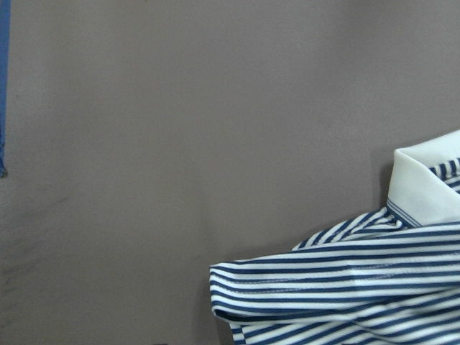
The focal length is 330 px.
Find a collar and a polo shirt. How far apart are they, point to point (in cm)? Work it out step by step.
Collar: pixel (420, 199), depth ≈ 22.6 cm
Polo shirt: pixel (372, 279), depth ≈ 21.0 cm
Offset across the image ≈ 6.3 cm
Depth offset = 22.6 − 21.0 = 1.6 cm
Straight-line distance = √(offset across the image² + depth offset²) = √(6.3² + 1.6²) = 6.5 cm
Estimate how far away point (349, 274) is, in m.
0.211
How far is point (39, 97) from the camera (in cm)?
26.6
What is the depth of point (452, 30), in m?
0.284
